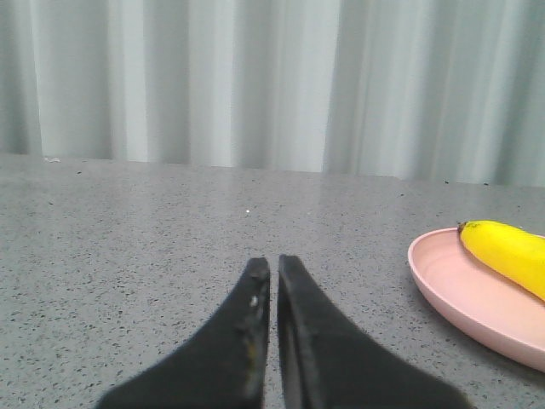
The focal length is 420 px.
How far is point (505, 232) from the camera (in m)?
0.366
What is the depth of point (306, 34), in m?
0.665
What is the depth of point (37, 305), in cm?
30.2
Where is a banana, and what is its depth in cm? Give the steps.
Location: (507, 249)
Edges: (496, 271), (521, 230)
Apparent size = √((521 − 496)² + (271 − 230)²) = 48 px
True size ≈ 4.2 cm
Depth = focal length × true size / apparent size = 420 × 4.2 / 48 = 36.8 cm
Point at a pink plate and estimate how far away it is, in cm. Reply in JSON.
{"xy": [502, 315], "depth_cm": 31.3}
